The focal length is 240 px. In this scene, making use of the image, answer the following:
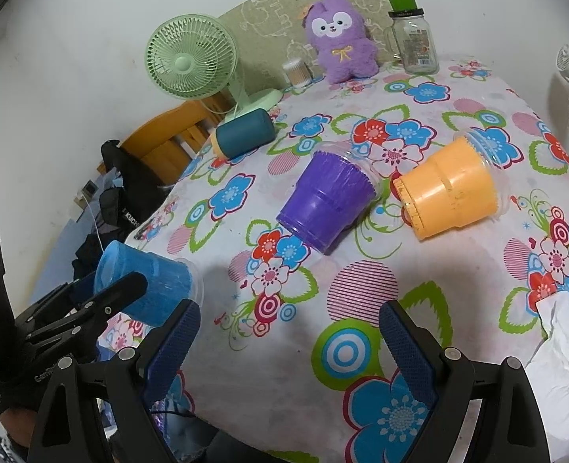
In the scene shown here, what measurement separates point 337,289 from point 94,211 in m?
1.399

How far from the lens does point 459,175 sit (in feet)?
0.438

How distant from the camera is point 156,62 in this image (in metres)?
0.392

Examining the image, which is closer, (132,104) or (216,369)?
(216,369)

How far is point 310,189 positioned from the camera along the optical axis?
0.195m

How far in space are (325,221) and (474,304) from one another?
0.445 ft

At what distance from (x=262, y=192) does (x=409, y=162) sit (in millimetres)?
194

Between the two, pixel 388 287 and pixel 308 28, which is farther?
pixel 308 28

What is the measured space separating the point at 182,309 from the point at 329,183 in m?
0.141

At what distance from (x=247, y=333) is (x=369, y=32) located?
0.642m

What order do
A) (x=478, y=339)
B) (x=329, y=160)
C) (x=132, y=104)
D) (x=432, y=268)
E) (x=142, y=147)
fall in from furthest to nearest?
1. (x=142, y=147)
2. (x=132, y=104)
3. (x=329, y=160)
4. (x=432, y=268)
5. (x=478, y=339)

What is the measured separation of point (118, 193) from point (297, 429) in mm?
1028

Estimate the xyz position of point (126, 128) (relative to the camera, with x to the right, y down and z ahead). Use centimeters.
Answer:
(-69.6, -45.4, 84.1)

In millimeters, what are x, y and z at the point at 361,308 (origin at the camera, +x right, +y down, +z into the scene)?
(60, 59, 176)

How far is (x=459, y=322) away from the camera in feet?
0.430

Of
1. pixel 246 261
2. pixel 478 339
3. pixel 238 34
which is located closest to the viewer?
pixel 478 339

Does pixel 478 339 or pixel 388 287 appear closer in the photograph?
pixel 478 339

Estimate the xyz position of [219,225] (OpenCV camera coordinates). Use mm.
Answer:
(-89, -8, 329)

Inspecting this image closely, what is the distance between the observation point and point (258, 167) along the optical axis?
0.378 m

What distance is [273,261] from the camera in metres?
0.247

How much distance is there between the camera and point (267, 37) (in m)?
0.489

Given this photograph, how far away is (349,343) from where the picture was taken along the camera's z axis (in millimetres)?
163

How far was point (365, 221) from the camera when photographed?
0.223 m
